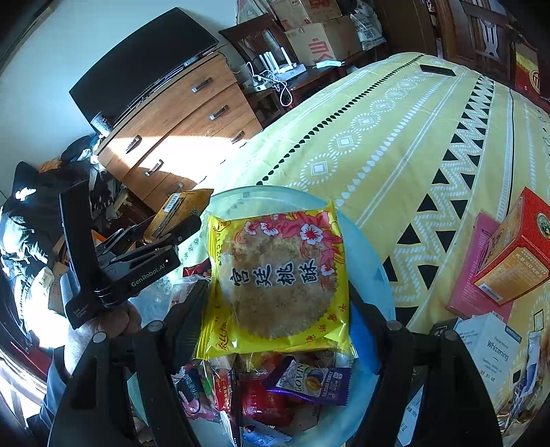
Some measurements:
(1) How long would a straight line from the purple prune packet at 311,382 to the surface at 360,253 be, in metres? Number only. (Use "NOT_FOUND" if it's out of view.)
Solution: 0.122
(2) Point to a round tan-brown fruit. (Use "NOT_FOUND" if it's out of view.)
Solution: NOT_FOUND
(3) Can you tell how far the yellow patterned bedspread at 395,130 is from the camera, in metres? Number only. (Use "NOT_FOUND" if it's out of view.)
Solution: 0.388
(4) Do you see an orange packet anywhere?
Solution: yep
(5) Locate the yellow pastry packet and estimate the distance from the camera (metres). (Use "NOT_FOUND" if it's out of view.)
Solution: 275,285, 0.097 m
